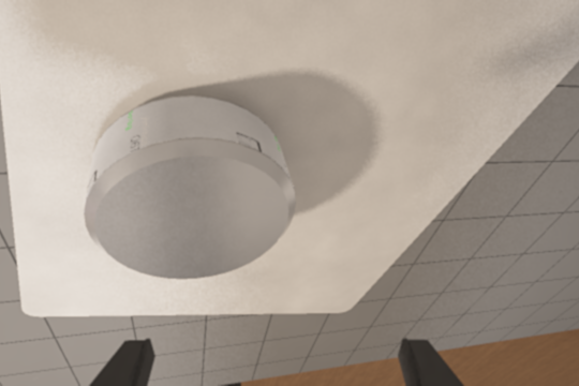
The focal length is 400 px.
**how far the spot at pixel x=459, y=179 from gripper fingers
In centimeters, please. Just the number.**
17.7

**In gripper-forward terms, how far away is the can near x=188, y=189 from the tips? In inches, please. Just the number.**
2.4

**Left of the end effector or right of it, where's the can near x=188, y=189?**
left

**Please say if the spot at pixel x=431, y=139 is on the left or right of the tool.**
right

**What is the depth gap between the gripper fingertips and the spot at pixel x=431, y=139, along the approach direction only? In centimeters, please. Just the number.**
12.3

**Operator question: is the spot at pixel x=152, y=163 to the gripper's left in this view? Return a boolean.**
True

